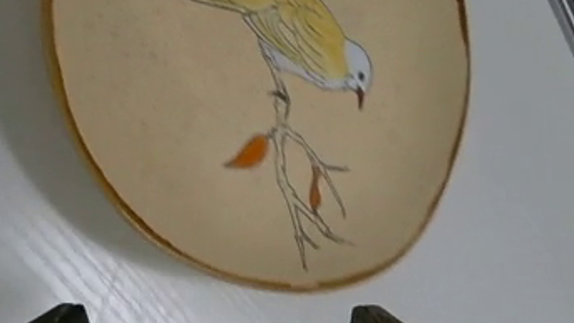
You're trying to reach the tan plate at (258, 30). Move left or right? Format: JSON

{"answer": "right"}

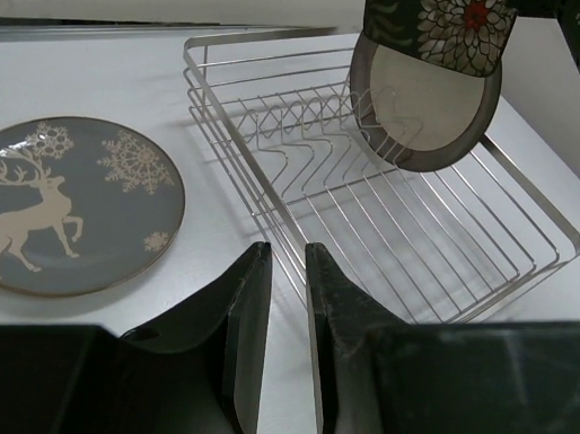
You're trying to reach the plate at (60, 206). Move left or right? Format: JSON

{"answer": "left"}

